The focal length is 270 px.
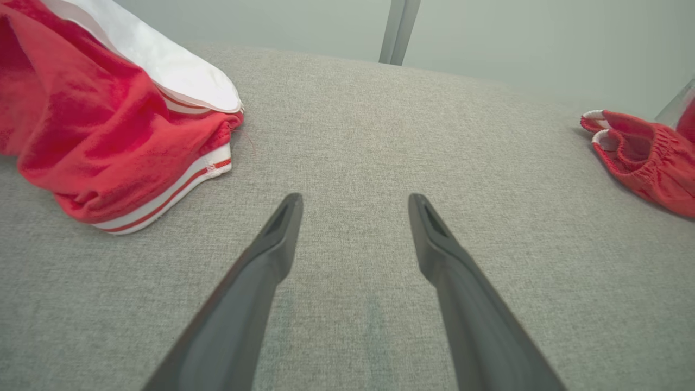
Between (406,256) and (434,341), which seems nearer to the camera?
(434,341)

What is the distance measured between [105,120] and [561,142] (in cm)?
41.0

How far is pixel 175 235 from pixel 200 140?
0.059m

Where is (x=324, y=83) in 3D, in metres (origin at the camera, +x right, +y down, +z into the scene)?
(-0.027, -0.119, 0.304)

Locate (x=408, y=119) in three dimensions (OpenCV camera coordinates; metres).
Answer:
(0.061, -0.069, 0.272)

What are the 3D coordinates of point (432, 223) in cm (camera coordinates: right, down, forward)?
(2.8, 1.2, 8.7)

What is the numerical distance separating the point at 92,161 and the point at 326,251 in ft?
0.444

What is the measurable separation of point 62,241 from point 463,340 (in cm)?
20.2

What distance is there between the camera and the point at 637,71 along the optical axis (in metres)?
0.761

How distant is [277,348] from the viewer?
0.128m

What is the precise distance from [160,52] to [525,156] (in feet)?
1.077

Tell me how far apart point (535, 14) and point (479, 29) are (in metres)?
0.140

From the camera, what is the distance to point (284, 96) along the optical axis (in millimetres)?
268

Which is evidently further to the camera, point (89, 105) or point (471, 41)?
point (471, 41)

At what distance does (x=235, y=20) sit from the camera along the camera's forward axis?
61.5cm

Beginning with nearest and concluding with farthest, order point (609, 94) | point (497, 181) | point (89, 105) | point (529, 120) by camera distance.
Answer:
point (89, 105) < point (497, 181) < point (529, 120) < point (609, 94)

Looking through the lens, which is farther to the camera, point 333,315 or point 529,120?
point 529,120

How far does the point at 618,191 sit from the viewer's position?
0.250 metres

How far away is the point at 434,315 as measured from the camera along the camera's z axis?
0.149m

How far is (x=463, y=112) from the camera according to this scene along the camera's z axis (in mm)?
304

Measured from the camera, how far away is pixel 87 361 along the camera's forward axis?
11.1 centimetres

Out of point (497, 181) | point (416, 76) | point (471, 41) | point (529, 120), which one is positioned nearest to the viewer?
point (497, 181)

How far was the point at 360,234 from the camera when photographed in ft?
0.564
